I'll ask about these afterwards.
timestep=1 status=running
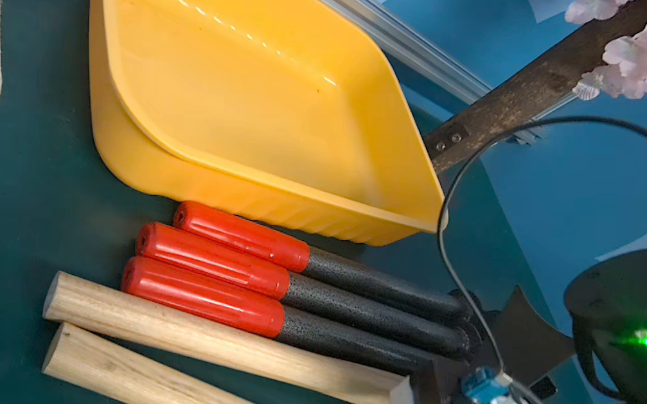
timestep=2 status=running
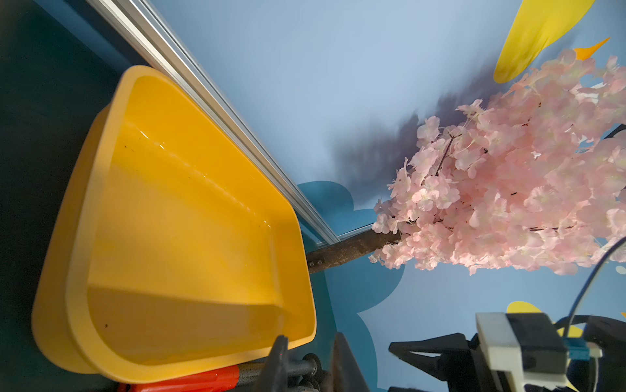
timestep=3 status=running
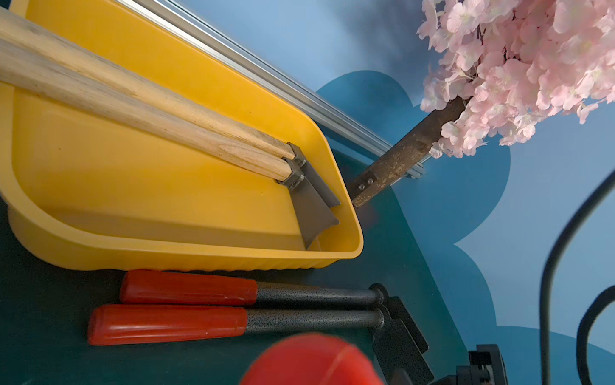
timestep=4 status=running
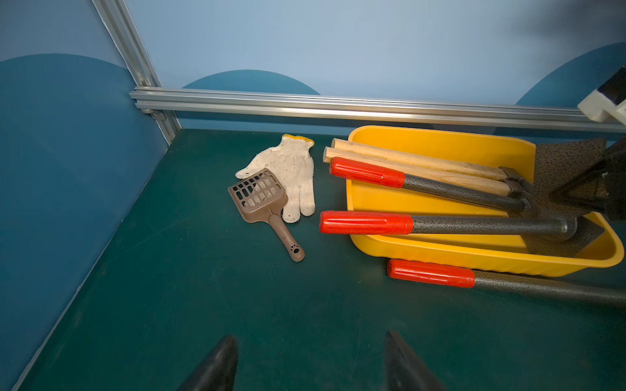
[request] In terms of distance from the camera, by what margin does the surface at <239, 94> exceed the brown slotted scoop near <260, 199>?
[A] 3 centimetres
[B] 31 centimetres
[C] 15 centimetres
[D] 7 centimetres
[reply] D
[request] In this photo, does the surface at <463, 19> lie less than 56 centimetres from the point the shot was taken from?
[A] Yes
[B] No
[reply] A
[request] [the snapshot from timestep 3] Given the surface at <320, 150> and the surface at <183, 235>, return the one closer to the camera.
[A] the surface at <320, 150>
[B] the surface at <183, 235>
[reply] B
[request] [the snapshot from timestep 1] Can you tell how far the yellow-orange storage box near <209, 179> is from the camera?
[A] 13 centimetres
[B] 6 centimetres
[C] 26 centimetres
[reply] C
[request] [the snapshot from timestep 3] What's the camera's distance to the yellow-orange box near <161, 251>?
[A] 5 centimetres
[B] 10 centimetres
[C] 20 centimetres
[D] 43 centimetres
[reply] C
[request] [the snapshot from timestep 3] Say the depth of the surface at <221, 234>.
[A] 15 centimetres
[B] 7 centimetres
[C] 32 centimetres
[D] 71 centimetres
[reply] C
